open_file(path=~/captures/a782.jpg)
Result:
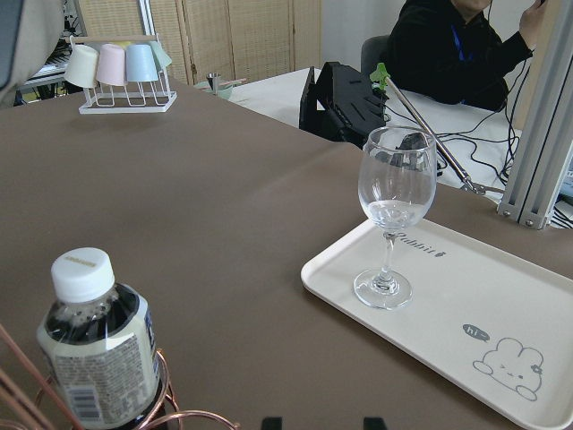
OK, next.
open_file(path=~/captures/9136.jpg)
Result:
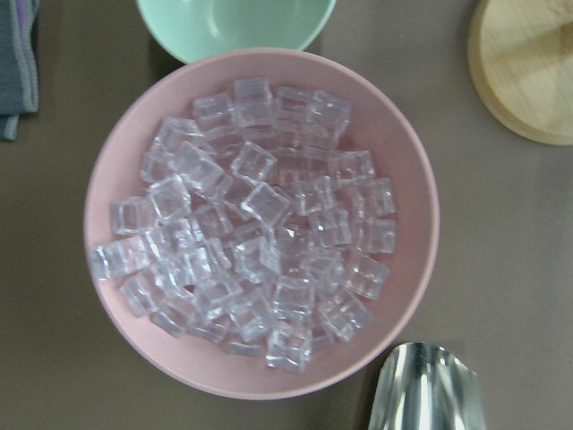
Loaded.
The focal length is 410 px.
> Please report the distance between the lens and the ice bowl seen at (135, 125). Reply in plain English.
Looks like 25.0cm.
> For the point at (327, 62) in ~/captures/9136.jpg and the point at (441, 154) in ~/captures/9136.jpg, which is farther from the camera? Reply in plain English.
the point at (441, 154) in ~/captures/9136.jpg
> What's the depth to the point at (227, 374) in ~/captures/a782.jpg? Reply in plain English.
Roughly 41.3cm.
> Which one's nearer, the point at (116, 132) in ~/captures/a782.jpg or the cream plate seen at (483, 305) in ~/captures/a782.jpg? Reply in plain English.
Closer: the cream plate seen at (483, 305) in ~/captures/a782.jpg
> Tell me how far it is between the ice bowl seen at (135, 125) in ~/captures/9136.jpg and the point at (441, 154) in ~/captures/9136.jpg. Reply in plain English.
Best guess: 23.0cm.
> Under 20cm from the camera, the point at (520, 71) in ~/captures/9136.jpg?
No.
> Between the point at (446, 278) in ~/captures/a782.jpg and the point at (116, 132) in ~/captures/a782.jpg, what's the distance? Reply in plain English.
Just about 79.7cm.
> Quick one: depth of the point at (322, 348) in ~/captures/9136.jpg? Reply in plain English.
Its depth is about 26.7cm.
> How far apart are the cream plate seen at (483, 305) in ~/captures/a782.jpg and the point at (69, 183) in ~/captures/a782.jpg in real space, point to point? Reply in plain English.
Looks like 71.0cm.
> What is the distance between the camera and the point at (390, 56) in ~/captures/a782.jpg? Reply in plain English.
150.2cm.
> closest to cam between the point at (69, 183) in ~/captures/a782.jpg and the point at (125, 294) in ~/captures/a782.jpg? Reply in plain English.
The point at (125, 294) in ~/captures/a782.jpg sits closer.
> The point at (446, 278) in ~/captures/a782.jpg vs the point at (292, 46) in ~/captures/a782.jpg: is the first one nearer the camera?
Yes.
